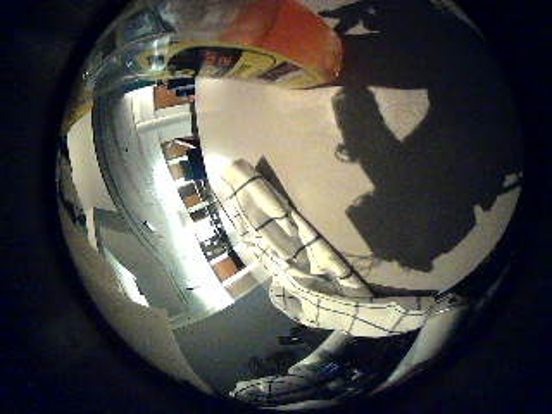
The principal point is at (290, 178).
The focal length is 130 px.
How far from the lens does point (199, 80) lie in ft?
1.06

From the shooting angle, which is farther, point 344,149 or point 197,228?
point 197,228

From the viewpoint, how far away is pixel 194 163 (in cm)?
135.9

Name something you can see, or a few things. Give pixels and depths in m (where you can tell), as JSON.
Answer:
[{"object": "spray bottle", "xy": [263, 38]}, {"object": "pale table", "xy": [276, 130], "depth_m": 0.131}, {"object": "cloth", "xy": [297, 242], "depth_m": 0.153}]

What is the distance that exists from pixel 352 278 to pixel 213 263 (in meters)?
6.19

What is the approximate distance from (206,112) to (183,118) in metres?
5.13

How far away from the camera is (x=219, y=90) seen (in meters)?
0.21

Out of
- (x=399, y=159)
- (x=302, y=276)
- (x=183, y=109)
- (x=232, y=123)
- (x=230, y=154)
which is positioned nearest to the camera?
(x=399, y=159)

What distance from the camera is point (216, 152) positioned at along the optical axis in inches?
13.23

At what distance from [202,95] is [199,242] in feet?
19.30

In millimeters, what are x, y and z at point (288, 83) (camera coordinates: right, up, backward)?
(-3, 59, -76)

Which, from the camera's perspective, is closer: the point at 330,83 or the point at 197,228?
the point at 330,83

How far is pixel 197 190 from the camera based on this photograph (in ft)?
13.52

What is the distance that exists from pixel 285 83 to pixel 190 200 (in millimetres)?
5920

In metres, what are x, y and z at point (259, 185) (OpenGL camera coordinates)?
(-0.039, -0.014, -0.144)

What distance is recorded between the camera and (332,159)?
0.10 meters

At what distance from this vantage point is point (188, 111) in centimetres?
353.6

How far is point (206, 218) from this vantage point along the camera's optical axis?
175.87 inches
